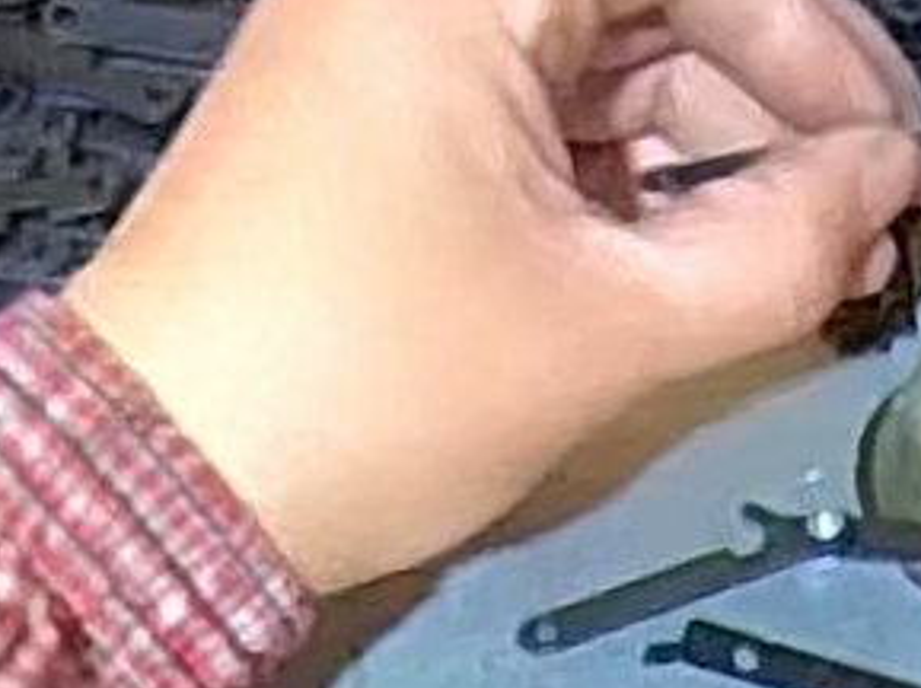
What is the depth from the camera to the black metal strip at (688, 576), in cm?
34.0
